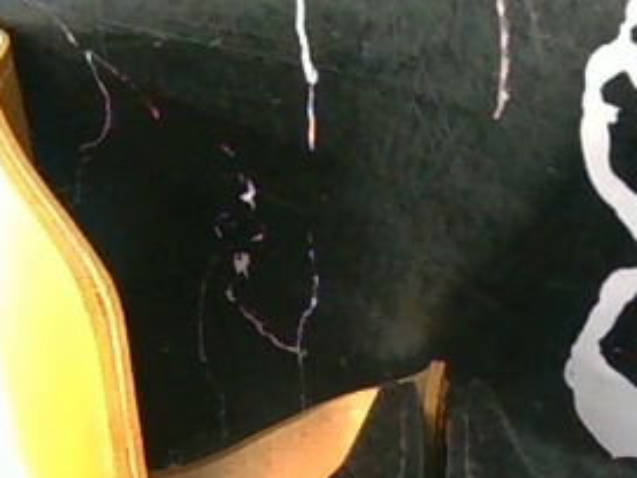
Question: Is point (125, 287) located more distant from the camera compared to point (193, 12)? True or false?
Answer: True.

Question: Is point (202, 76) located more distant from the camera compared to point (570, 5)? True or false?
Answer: True.

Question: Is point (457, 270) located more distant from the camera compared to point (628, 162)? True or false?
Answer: True.

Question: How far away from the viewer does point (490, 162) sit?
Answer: Roughly 13.5 cm from the viewpoint.

